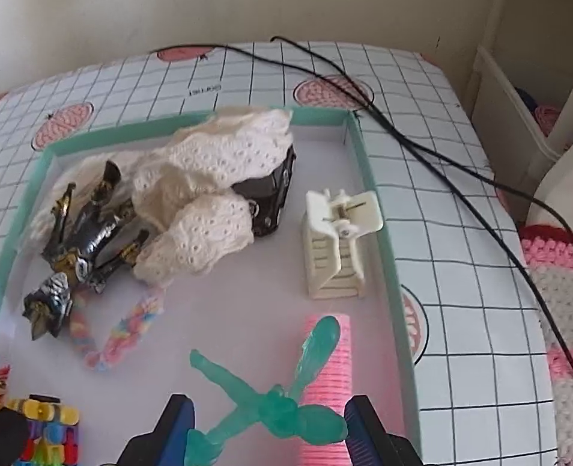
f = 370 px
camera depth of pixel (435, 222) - 230 mm
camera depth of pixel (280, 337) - 183 mm
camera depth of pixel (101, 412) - 158 mm
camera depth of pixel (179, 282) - 201 mm
